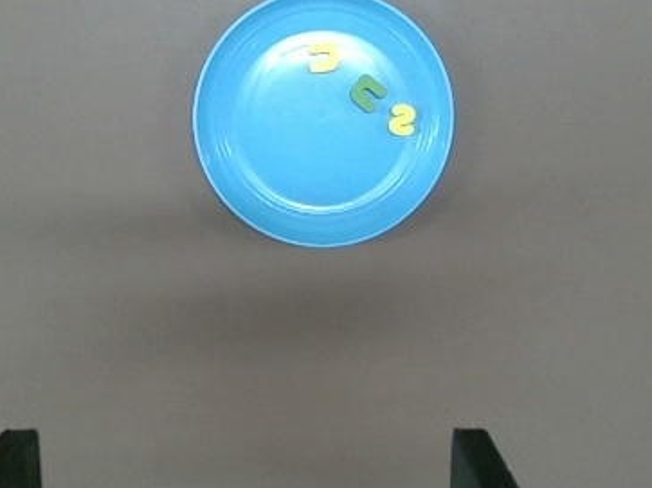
The TCP must translate sideways to align with the blue plate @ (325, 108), by 35 millimeters right.
Projected onto the approach axis, the distance from the fingertips to the blue plate comes to 389 millimeters.
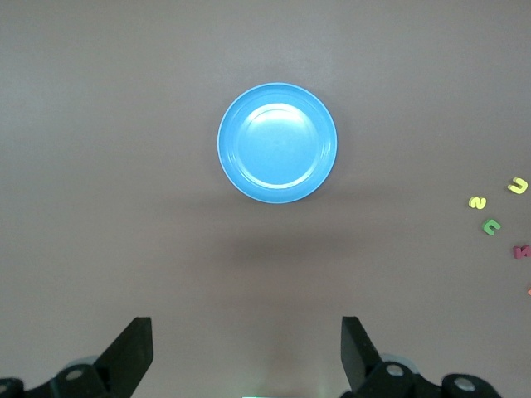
The TCP must translate sideways to align with the blue plate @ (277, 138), by 26 millimeters right.
Projected onto the approach axis, the distance from the fingertips to the blue plate comes to 392 millimeters.
